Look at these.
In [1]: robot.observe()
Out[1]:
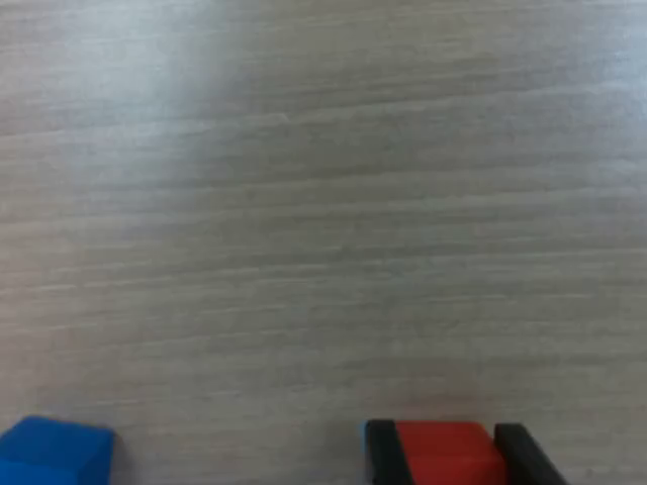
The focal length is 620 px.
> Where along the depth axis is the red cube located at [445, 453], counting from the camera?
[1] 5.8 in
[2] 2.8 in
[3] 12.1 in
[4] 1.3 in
1
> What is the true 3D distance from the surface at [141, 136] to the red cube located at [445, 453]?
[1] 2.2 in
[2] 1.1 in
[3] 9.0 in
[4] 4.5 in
4
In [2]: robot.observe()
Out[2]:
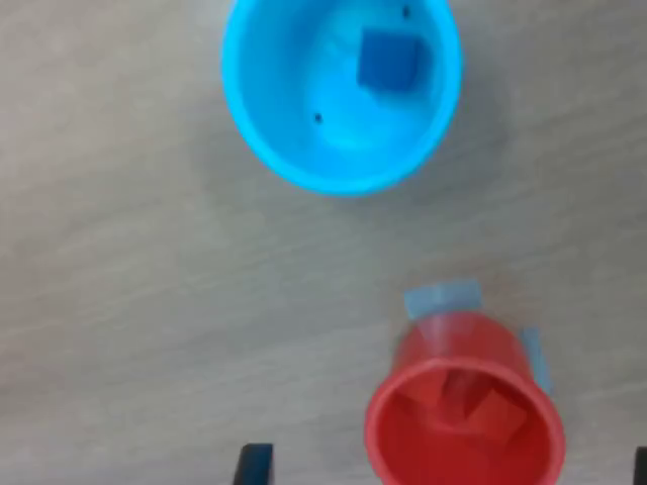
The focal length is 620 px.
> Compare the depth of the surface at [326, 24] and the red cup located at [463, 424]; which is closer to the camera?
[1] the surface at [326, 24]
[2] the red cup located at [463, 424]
1
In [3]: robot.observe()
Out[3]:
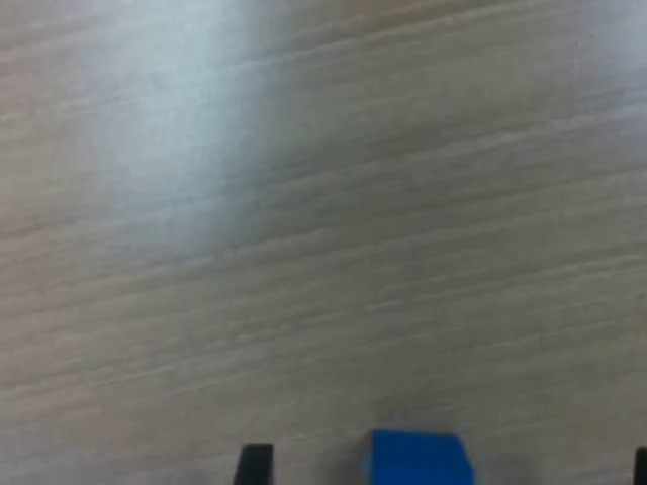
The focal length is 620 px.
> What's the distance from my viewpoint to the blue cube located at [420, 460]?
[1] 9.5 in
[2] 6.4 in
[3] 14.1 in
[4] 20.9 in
2
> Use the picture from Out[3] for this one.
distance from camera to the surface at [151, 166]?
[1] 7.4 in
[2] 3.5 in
1
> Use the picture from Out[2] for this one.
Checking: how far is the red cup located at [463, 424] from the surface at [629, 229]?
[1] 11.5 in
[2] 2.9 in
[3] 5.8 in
3
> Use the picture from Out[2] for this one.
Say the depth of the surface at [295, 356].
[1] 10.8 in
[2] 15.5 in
2
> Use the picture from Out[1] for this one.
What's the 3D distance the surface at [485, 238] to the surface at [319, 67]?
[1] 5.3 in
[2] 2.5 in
2
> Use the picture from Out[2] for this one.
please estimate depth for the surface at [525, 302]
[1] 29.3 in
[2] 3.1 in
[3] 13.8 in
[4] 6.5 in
3
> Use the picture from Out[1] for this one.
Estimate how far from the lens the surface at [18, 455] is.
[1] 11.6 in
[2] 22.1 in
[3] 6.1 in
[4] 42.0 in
3
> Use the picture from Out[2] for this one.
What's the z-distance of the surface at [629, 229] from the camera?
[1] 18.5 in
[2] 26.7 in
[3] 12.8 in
3
